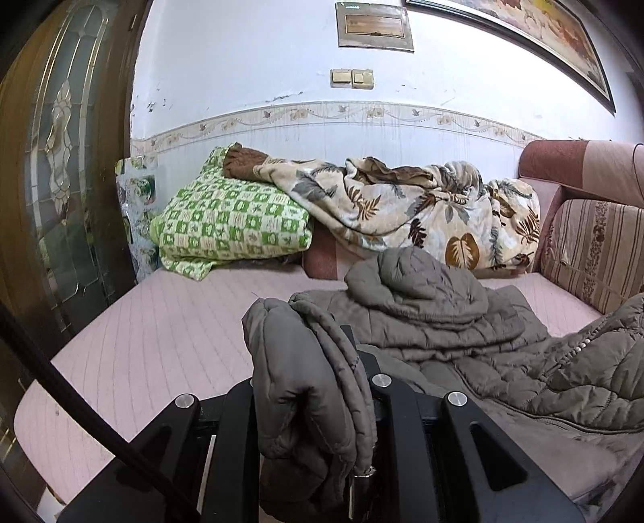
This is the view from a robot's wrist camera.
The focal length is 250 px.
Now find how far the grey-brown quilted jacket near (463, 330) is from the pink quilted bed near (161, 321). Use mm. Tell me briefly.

~596 mm

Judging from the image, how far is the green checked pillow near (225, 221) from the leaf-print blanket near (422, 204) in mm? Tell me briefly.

I get 569 mm.

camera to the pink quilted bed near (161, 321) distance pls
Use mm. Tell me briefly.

Maybe 465 mm.

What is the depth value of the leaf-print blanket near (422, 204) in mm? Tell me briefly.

Depth: 682 mm.

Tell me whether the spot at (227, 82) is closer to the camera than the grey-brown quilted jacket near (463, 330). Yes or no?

No

